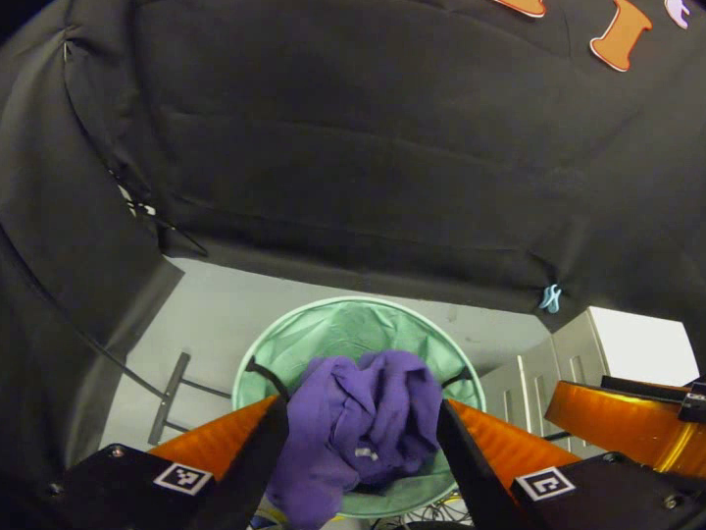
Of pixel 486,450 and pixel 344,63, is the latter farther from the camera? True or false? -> true
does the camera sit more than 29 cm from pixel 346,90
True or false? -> true
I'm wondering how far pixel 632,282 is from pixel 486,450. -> 107.8 cm
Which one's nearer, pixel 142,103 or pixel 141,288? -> pixel 142,103
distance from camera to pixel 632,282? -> 72.9 cm
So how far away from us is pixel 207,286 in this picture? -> 87.4 cm
